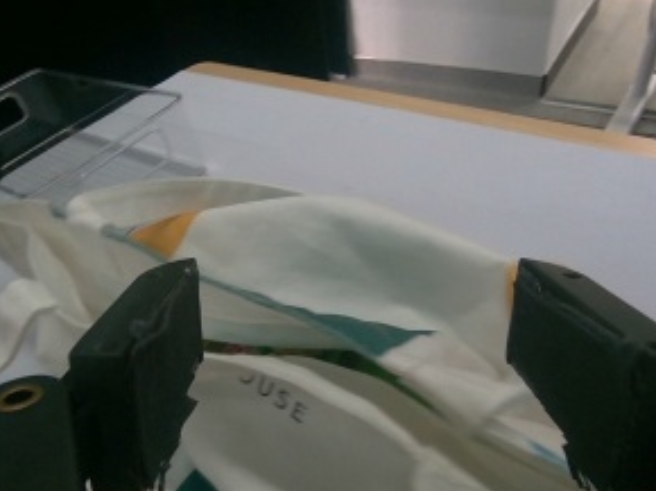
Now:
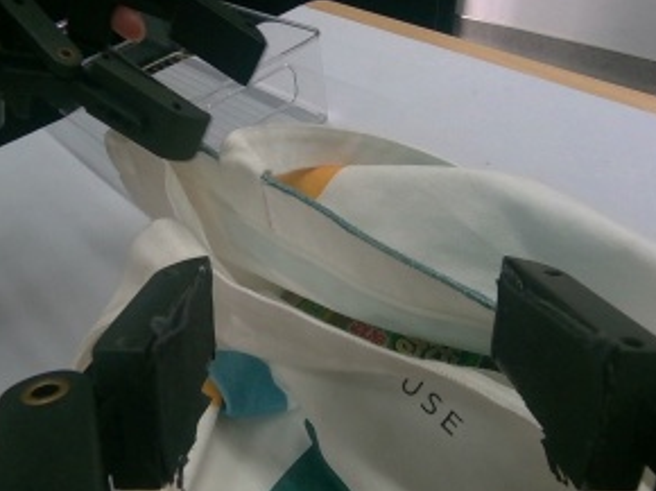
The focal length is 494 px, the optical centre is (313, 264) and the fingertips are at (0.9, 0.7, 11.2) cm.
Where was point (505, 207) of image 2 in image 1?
[335, 223]
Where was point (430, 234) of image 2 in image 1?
[280, 257]
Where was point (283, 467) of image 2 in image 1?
[174, 486]
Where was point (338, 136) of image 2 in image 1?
[194, 186]
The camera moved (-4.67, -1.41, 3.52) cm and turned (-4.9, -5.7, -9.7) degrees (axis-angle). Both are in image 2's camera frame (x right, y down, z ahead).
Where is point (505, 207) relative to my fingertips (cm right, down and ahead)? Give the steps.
In image 1: (335, 223)
Lens distortion: small
Corrected for the turn = (335, 223) rotated by (4.9, 5.7, 9.7) degrees = (395, 188)
Shift in x = 395 - 505 = -110 px
Pixels from centre = 395 - 313 = 82 px
Depth = (focal length * move right - pixels from centre * move ahead) / shift = (494 * (-4.67) - 82 * 3.52) / (-110) = (-2306.98 - 288.64) / (-110) = -2595.62 / (-110) = 23.6 cm
Right of the camera = (x - centre x) * depth / focal length = (505 - 313) * 23.6 / 494 = 9.2 cm
Down from the camera = (y - centre y) * depth / focal length = (207 - 264) * 23.6 / 494 = -2.7 cm
Offset = (right, down, depth) - fingertips = (9.2, -2.7, 23.6) - (0.9, 0.7, 11.2) = (8.3, -3.4, 12.4) cm
Between the fingers? no
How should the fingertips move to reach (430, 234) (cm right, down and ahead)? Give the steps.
In image 1: (280, 257)
Lens distortion: small
Corrected for the turn = (280, 257) rotated by (4.9, 5.7, 9.7) degrees = (334, 213)
Shift in x = 334 - 430 = -96 px
Pixels from centre = 334 - 313 = 21 px
Depth = (focal length * move right - pixels from centre * move ahead) / shift = (494 * (-4.67) - 21 * 3.52) / (-96) = (-2306.98 - 73.92) / (-96) = -2380.9 / (-96) = 24.8 cm
Right of the camera = (x - centre x) * depth / focal length = (430 - 313) * 24.8 / 494 = 5.9 cm
Down from the camera = (y - centre y) * depth / focal length = (234 - 264) * 24.8 / 494 = -1.5 cm
Offset = (right, down, depth) - fingertips = (5.9, -1.5, 24.8) - (0.9, 0.7, 11.2) = (5.0, -2.2, 13.6) cm
Between the fingers? no
